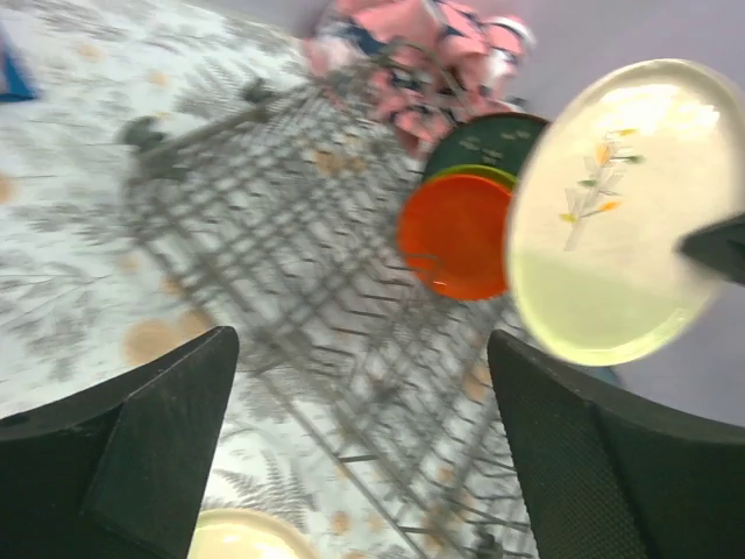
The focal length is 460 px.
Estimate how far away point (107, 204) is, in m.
0.371
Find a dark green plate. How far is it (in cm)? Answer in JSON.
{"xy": [501, 140], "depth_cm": 49.1}
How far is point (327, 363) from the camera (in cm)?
44.3
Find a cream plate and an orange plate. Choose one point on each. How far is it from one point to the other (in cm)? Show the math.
Cream plate: pixel (637, 165), depth ≈ 30.1 cm
Orange plate: pixel (451, 226), depth ≈ 51.7 cm
Difference across the image ≈ 8.4 cm
Depth difference = 51.7 - 30.1 = 21.6 cm
Distance = √(difference across the image² + depth difference²) = √(8.4² + 21.6²) = 23.2 cm
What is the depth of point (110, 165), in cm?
38.2
